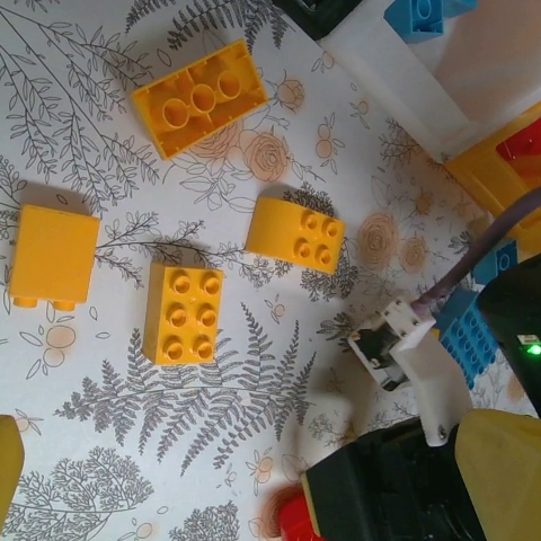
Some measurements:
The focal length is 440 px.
* **true width of the six-stud yellow brick at pixel (185, 295):** 3.4 cm
* **the four-stud yellow brick at pixel (287, 231) distance from lens:** 24.0 cm
* **the four-stud yellow brick at pixel (287, 231) measured width:** 3.0 cm
* **3D dist the four-stud yellow brick at pixel (287, 231) to the six-stud yellow brick at pixel (185, 295):** 6.9 cm
